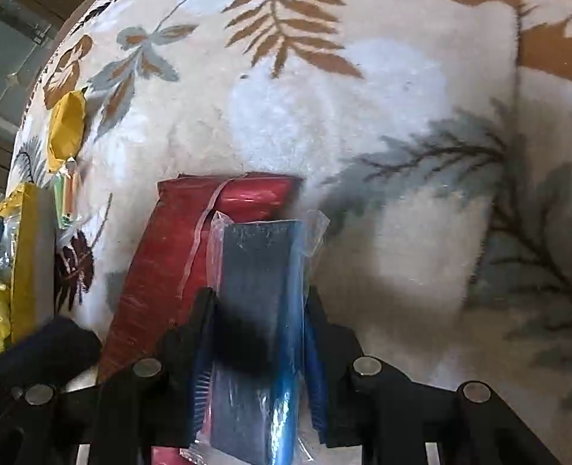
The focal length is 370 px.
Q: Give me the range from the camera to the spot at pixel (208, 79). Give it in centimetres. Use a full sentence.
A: The distance from the camera to the spot at pixel (208, 79) is 22.9 cm.
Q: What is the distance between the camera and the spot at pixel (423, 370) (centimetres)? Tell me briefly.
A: The depth of the spot at pixel (423, 370) is 11.8 cm.
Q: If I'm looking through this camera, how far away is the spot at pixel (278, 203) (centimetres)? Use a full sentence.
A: The camera is separated from the spot at pixel (278, 203) by 16.3 cm.
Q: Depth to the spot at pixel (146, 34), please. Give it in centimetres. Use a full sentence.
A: From where the picture was taken, the spot at pixel (146, 34) is about 30.6 cm away.
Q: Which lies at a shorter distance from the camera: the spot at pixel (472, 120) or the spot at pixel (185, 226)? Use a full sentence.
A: Measured from the camera, the closer of the spot at pixel (472, 120) and the spot at pixel (185, 226) is the spot at pixel (472, 120).
